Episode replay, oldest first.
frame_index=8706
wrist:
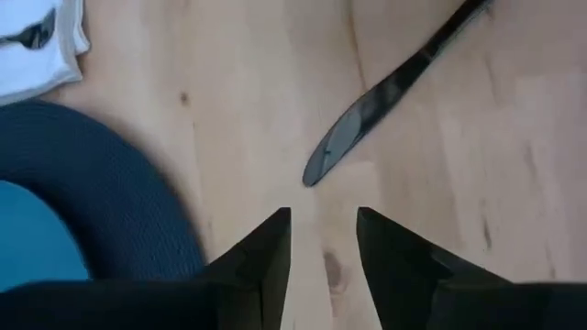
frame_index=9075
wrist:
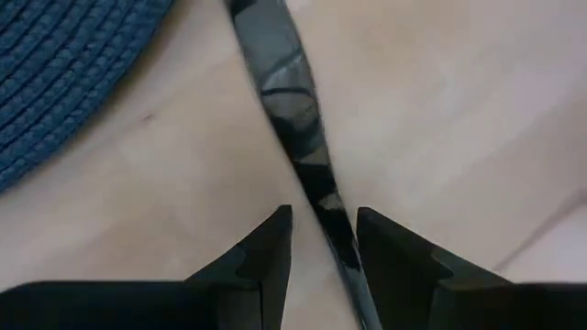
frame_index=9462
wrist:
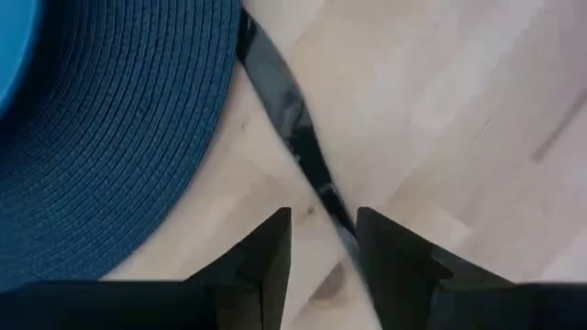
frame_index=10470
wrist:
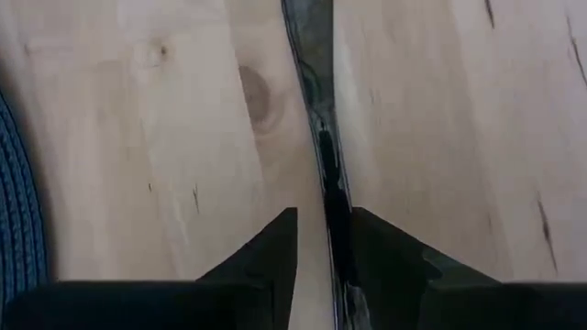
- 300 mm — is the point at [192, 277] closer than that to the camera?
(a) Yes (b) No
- a
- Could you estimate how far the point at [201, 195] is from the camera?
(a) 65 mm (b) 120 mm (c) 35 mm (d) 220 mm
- b
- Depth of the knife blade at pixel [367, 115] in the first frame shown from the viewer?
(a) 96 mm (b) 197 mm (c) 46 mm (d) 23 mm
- b
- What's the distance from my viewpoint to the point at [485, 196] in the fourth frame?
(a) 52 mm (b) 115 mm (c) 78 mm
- b
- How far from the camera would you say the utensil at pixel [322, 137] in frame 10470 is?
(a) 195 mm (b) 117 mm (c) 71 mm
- b
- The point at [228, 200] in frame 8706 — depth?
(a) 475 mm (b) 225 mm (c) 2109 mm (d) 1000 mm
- b
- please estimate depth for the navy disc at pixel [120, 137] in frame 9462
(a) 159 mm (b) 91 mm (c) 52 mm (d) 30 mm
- a
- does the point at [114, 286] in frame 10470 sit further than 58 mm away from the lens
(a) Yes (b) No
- b
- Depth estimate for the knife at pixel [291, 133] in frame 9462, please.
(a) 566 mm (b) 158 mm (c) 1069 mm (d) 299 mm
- b
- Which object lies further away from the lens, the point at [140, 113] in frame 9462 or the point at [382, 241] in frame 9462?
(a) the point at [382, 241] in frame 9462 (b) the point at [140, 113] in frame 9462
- b
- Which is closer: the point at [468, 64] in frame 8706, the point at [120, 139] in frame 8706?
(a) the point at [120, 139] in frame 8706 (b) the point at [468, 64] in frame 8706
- b
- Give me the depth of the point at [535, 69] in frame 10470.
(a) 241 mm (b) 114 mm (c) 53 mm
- b
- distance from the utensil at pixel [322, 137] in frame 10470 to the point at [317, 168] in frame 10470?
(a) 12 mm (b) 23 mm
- a
